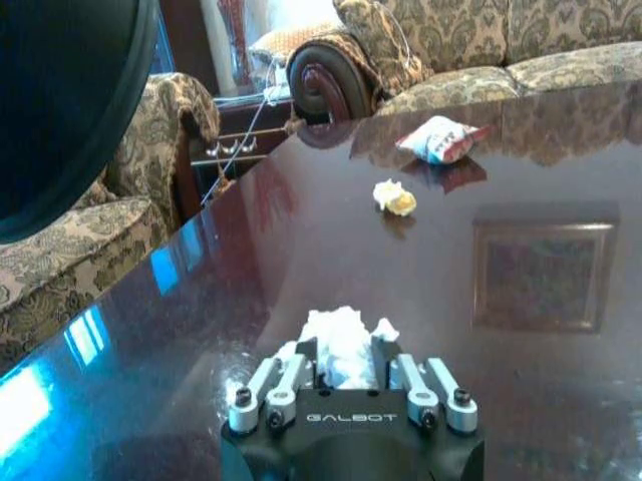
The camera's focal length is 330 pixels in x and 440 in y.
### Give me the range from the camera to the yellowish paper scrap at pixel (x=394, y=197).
0.370 m.

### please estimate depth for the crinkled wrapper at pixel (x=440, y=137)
0.469 m.

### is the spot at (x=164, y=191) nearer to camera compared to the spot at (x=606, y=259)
No.

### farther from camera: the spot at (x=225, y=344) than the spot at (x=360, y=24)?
No.

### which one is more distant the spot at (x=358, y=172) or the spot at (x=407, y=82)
The spot at (x=407, y=82).

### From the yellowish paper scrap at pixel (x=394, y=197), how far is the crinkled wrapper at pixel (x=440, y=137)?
0.153 m.

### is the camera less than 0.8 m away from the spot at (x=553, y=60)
No.

